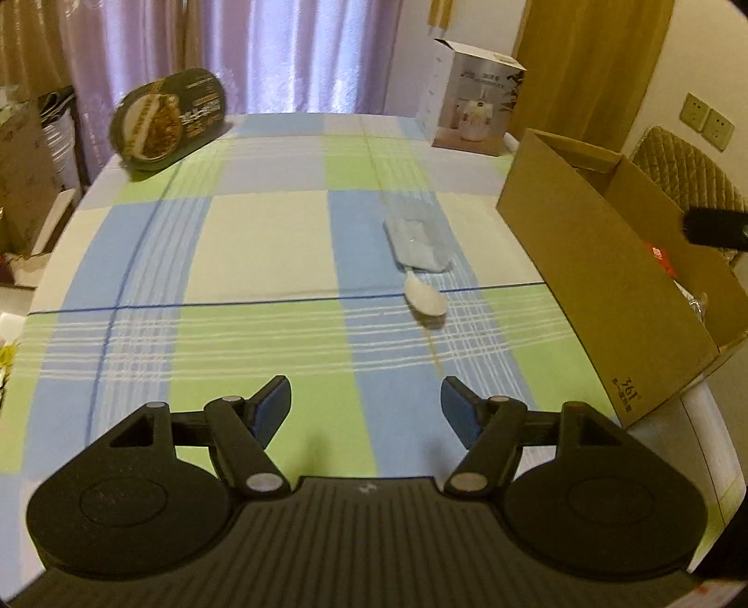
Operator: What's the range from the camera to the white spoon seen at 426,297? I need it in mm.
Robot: About 324 mm from the camera.
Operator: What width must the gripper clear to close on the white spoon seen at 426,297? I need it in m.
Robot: Approximately 0.048 m.
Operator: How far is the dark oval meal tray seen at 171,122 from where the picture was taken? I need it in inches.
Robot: It's roughly 15.6 in from the lens.
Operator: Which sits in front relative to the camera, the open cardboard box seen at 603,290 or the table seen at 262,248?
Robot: Closer: the open cardboard box
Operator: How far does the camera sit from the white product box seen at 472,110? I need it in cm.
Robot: I'd estimate 50.2 cm.
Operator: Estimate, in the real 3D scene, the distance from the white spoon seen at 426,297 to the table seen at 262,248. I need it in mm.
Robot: Around 170 mm.
